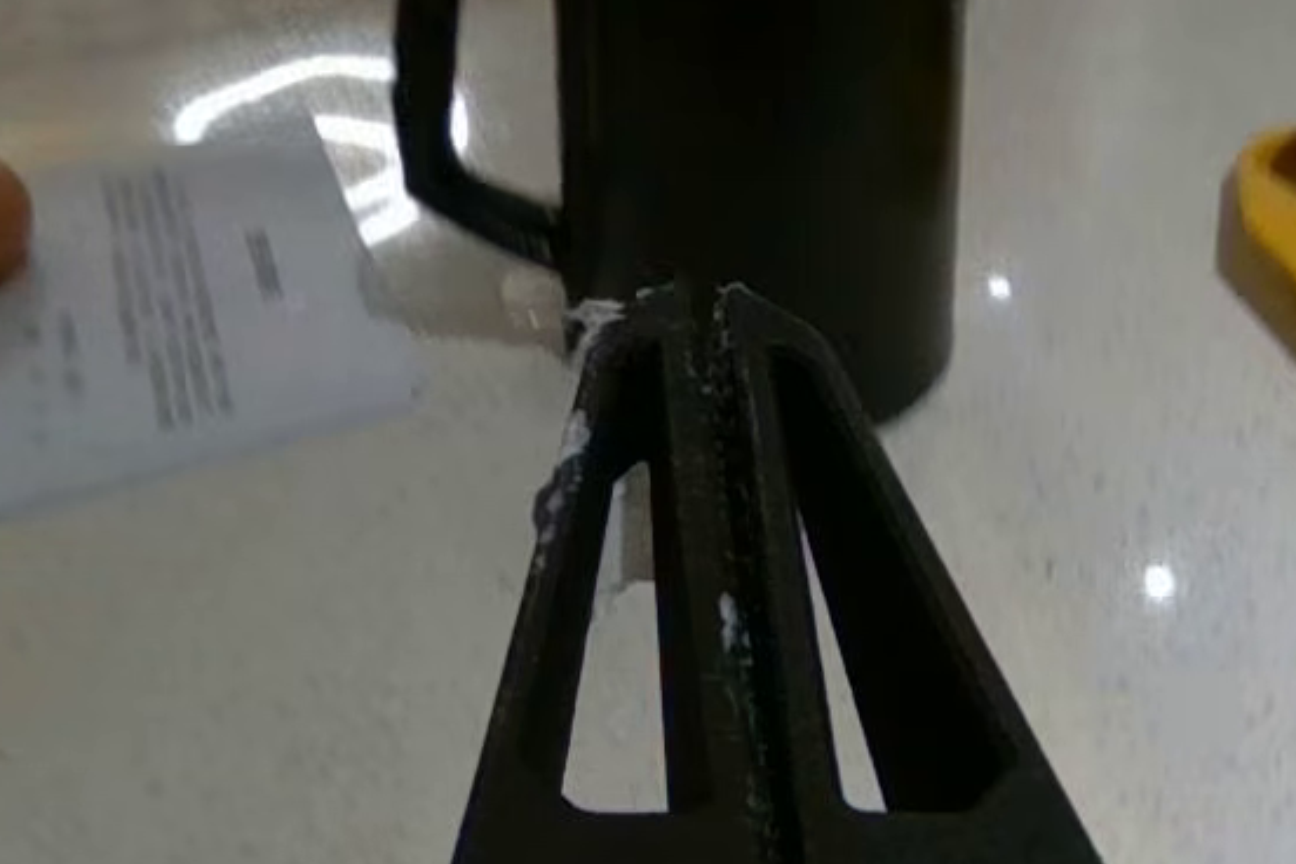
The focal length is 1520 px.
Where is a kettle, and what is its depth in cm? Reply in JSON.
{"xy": [764, 52], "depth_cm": 41.8}
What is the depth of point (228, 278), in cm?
59.4
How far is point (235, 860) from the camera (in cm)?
40.9
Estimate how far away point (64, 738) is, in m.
0.444
